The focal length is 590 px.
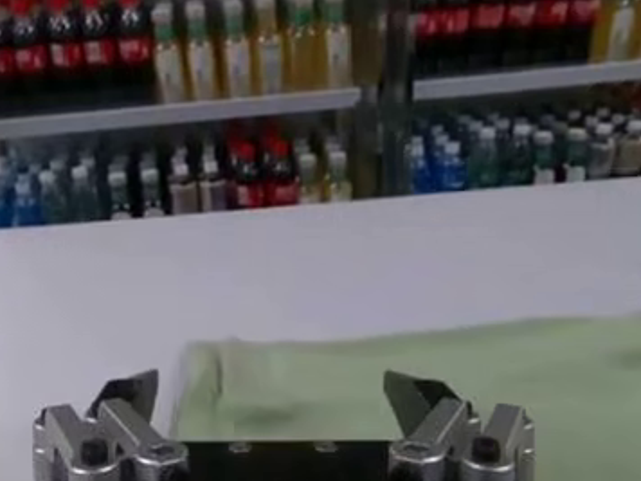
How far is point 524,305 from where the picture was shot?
415 mm

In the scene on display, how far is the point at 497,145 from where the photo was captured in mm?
1463

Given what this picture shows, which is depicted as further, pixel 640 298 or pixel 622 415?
pixel 640 298

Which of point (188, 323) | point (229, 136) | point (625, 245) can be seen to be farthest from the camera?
point (229, 136)

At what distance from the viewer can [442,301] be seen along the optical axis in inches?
16.39

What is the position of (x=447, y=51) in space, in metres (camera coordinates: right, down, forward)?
(0.277, -0.421, 1.363)

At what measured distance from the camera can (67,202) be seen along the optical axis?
4.221 feet

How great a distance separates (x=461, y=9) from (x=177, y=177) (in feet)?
2.368

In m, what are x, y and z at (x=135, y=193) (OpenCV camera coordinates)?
(-0.437, -0.110, 1.348)

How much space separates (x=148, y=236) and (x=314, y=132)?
43.15 inches

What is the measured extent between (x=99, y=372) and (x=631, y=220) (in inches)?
17.23

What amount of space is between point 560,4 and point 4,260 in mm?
1301

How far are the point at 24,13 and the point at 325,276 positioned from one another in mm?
1048

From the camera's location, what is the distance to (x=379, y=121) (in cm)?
128.6

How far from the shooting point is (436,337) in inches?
14.65

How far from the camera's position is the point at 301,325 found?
38.7cm

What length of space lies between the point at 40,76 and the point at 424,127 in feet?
3.074

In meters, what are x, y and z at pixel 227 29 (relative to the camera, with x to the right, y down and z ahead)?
(-0.199, -0.447, 1.234)

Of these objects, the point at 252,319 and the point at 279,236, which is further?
the point at 279,236

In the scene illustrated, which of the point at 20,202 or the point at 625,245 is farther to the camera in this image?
the point at 20,202

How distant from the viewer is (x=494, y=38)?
1.369 metres

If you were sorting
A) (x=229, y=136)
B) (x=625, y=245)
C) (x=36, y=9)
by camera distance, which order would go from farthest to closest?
1. (x=229, y=136)
2. (x=36, y=9)
3. (x=625, y=245)

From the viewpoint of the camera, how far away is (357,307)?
40.9 cm
